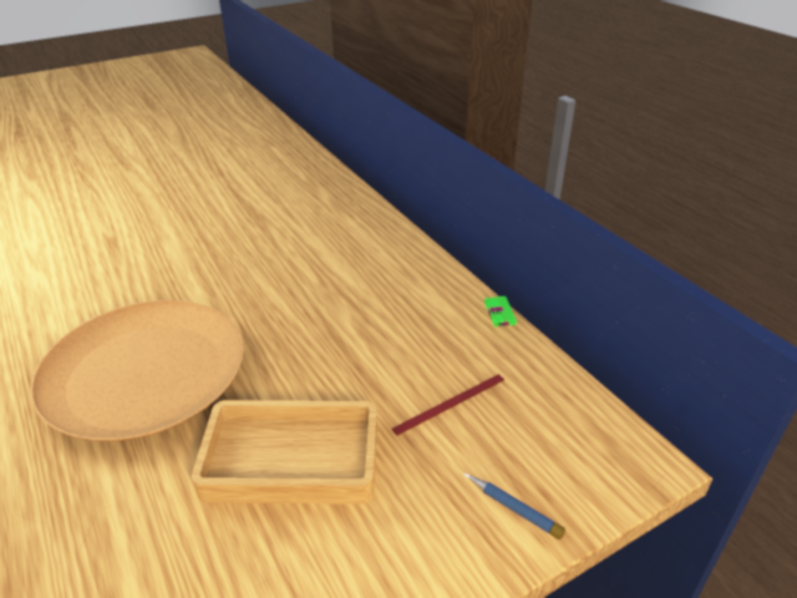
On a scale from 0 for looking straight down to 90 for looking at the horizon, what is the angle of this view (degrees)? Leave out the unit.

53

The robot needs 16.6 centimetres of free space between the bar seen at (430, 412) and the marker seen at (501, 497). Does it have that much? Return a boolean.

False

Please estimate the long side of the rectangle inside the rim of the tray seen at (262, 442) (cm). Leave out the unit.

15.6

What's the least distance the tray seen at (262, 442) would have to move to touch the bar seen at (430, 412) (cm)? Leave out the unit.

1.6

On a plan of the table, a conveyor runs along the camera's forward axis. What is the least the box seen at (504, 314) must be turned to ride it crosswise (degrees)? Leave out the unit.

81

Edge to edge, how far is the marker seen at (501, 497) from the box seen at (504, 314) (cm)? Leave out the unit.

23.7

